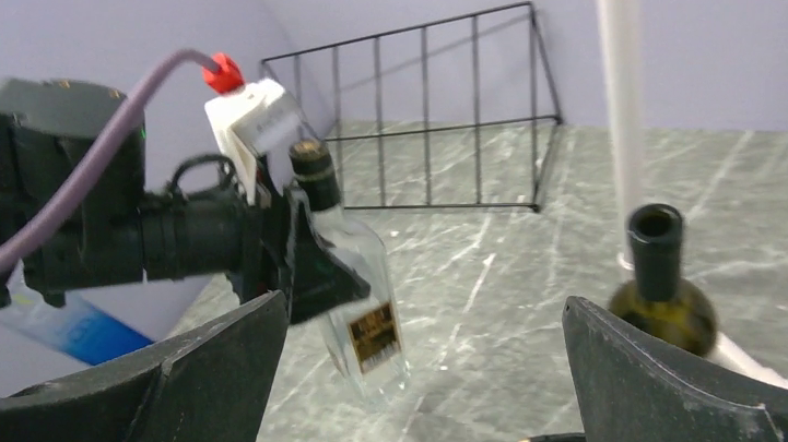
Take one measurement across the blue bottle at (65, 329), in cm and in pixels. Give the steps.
Actual size ≈ 6.3 cm
Edge pixels: (57, 349), (81, 297)
Size in the image = √((81 - 57)² + (349 - 297)²) = 57 px
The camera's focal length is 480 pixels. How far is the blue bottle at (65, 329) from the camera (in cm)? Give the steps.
Distance = focal length × actual size / size in the image = 480 × 6.3 / 57 = 53.1 cm
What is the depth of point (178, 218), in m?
0.294
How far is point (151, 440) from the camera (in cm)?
8.1
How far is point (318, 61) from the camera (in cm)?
93.7
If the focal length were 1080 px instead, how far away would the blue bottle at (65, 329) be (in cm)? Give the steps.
Distance = focal length × actual size / size in the image = 1080 × 6.3 / 57 = 119.4 cm
